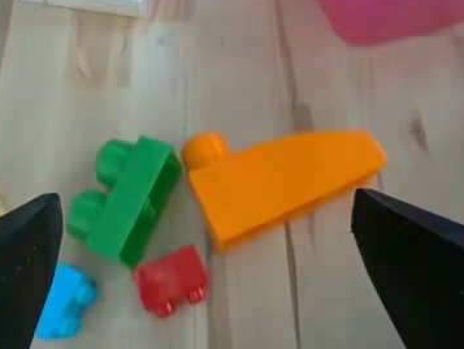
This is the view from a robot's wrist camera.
Sweeping the orange wedge block at (x=283, y=177) away from the green block at (x=130, y=198) means moving it which way in the image, left or right? Right.
If the orange wedge block at (x=283, y=177) were turned to face the green block at (x=130, y=198), would it be facing to the left or right in the photo? Left.
